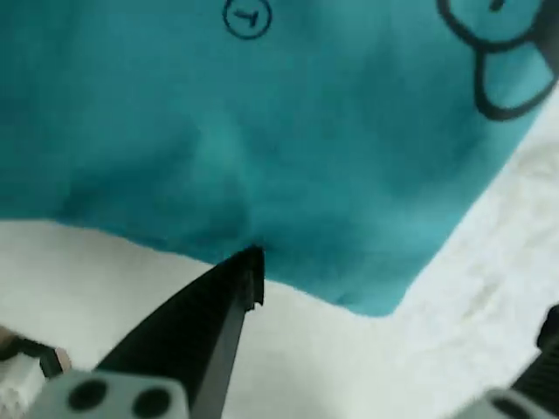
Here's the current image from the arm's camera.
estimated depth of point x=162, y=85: 12.0 centimetres
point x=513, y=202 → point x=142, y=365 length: 13.5 centimetres
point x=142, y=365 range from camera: 8.3 centimetres
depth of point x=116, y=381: 7.3 centimetres
